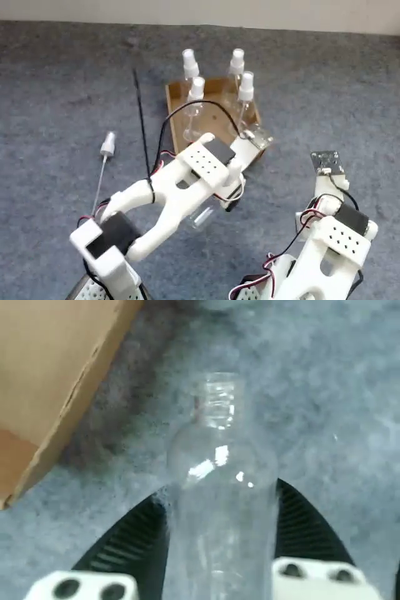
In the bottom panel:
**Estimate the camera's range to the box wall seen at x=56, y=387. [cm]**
Close to 13.9 cm.

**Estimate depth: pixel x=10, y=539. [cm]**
I'd say 17.5 cm.

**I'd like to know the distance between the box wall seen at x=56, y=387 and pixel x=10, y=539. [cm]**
About 10.5 cm, straight-line.

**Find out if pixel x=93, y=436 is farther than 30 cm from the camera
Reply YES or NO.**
NO

